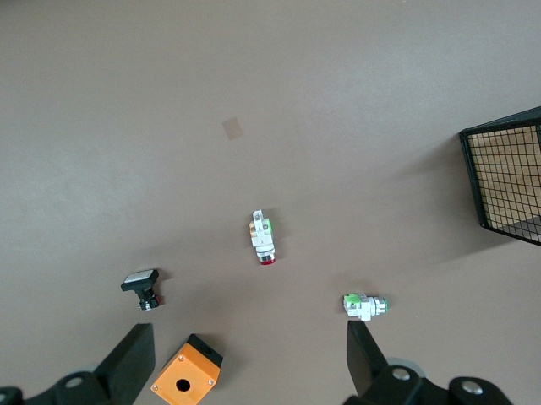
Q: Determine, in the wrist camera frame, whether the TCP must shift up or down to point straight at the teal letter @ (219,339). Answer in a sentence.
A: I can't find the teal letter in this picture.
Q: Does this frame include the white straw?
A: No
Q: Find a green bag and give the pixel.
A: No green bag in view, so I can't say.
